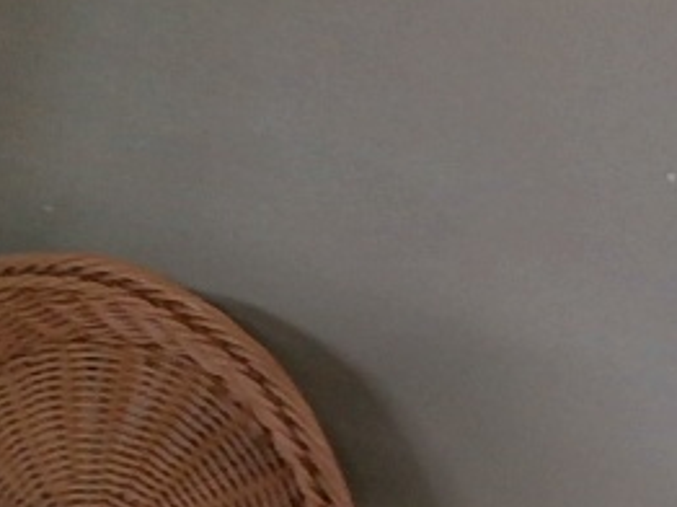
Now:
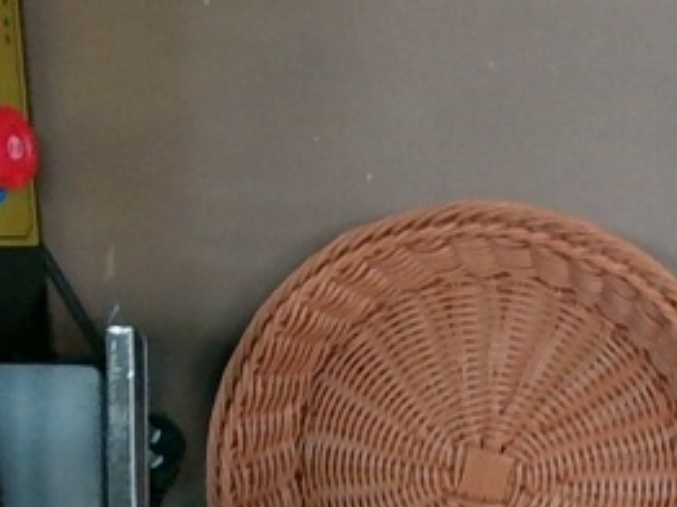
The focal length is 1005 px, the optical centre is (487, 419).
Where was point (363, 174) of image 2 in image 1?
[43, 203]
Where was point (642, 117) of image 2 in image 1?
[339, 204]
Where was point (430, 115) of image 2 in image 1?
[121, 154]
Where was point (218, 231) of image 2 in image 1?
out of view
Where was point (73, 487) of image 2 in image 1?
out of view
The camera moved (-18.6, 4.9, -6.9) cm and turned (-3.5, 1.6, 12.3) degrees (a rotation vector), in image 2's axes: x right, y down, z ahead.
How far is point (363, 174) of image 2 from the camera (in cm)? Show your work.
Same point in image 1: (43, 203)
Lens distortion: small
Corrected for the turn = (43, 203) rotated by (3.5, -1.6, -12.3) degrees = (-40, 241)
Parallax in x = -40 - 363 = -403 px
Pixels from centre = -40 - 487 = -527 px
Depth = (focal length * move right - pixels from centre * move ahead) / parallax = (1005 * (-18.6) - (-527) * (-6.9)) / (-403) = (-18693 - 3636.3) / (-403) = -22329.3 / (-403) = 55.4 cm
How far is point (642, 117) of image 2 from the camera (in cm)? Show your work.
Same point in image 1: (339, 204)
Lens distortion: small
Corrected for the turn = (339, 204) rotated by (3.5, -1.6, -12.3) degrees = (258, 179)
Parallax in x = 258 - 642 = -384 px
Pixels from centre = 258 - 487 = -229 px
Depth = (focal length * move right - pixels from centre * move ahead) / parallax = (1005 * (-18.6) - (-229) * (-6.9)) / (-384) = (-18693 - 1580.1) / (-384) = -20273.1 / (-384) = 52.8 cm
